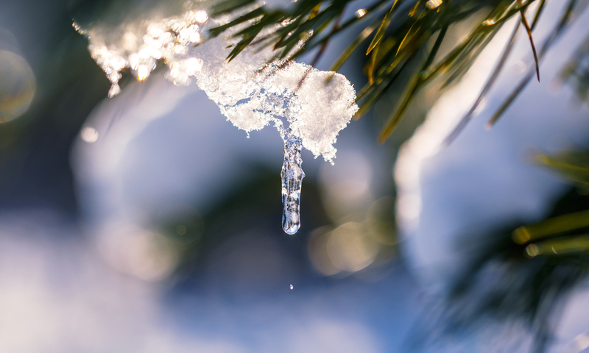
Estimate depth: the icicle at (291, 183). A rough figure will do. about 4 inches
